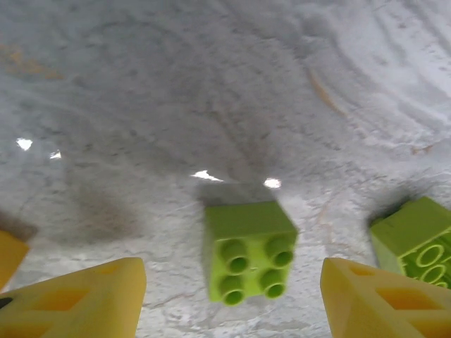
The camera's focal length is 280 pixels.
the lime brick at 416,240 offset from gripper (L/R) (mm): 78 to the right
forward distance from fingertips along the gripper's axis to the lime brick at 416,240 (mm): 24
